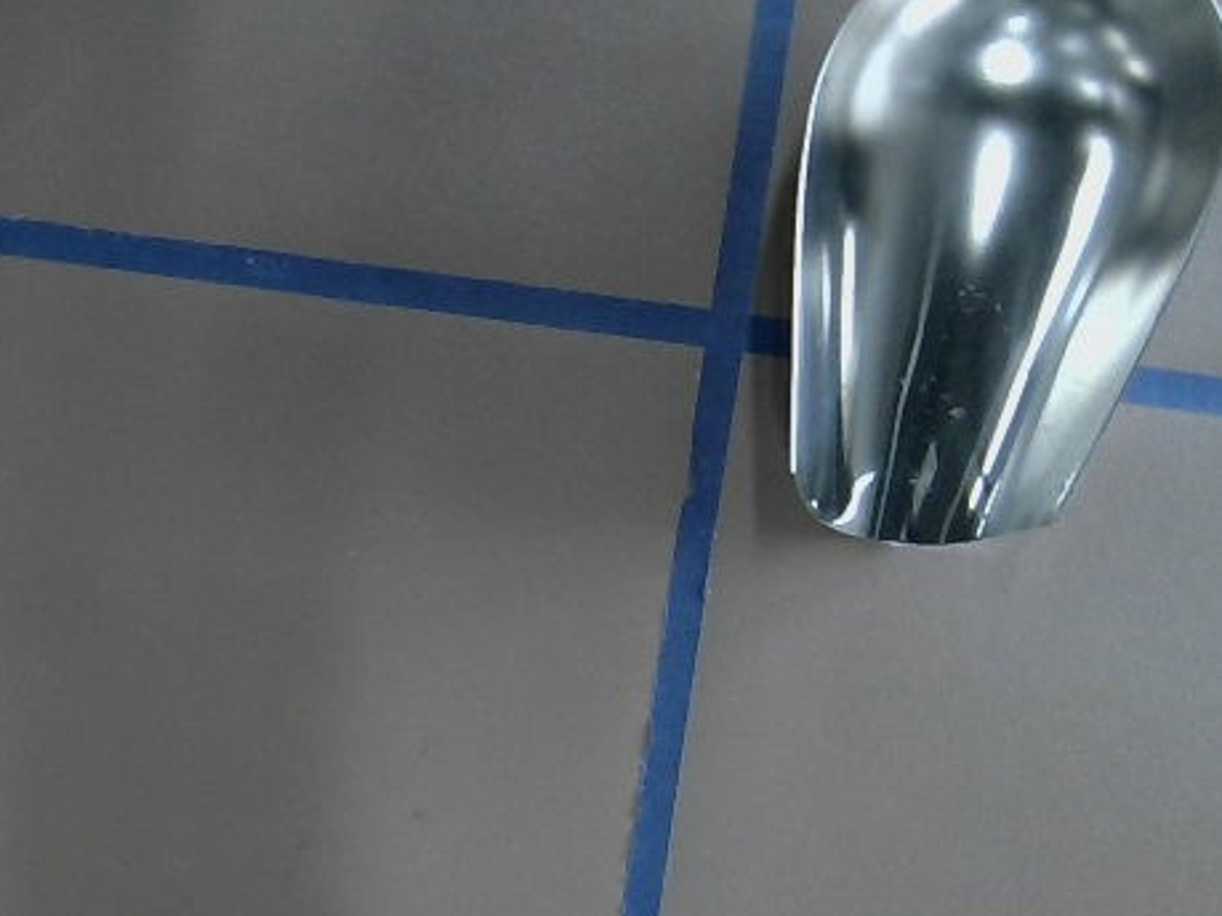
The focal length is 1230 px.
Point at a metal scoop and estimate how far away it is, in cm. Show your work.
Position in the image: (1026, 99)
Opposite edges: (799, 228), (1190, 245)
Apparent size = √((1190 - 799)² + (245 - 228)²) = 391 px
Physical size ≈ 9.3 cm
Distance from the camera = focal length × physical size / apparent size = 1230 × 9.3 / 391 = 29.3 cm
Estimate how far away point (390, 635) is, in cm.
33.3
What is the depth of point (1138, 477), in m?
0.331
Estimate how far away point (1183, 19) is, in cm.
28.4
